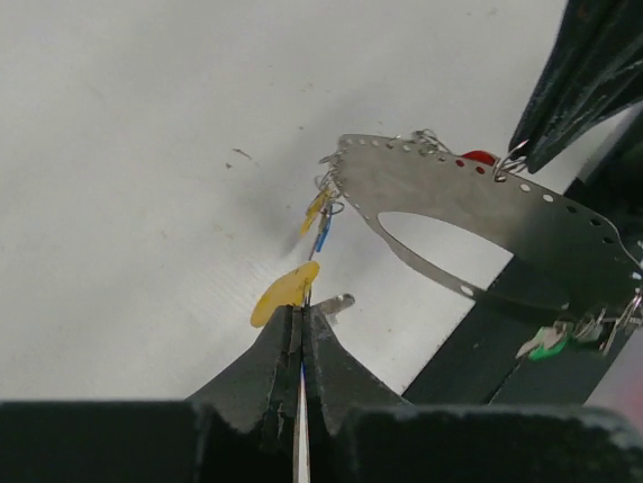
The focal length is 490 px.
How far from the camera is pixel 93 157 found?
1.217ft

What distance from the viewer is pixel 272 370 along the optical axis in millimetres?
92

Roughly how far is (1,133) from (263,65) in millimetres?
210

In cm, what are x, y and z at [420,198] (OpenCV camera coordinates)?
(4.6, -2.0, 23.0)

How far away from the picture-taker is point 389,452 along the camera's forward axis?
32 millimetres

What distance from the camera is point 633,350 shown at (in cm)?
42.9

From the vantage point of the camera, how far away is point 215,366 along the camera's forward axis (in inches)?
14.06

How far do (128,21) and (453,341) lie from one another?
372 mm

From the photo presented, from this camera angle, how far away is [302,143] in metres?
0.407

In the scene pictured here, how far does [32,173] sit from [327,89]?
244mm

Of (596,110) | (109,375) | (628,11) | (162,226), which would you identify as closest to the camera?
(628,11)

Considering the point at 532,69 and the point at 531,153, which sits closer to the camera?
the point at 531,153

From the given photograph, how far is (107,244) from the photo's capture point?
1.180 ft

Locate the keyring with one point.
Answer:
[488, 202]

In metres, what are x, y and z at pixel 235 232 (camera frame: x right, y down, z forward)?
(-0.067, -0.007, 0.380)

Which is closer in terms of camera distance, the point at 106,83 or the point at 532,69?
the point at 106,83

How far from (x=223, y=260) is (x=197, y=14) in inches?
8.32

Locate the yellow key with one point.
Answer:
[283, 295]

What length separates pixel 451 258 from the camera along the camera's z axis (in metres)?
0.411
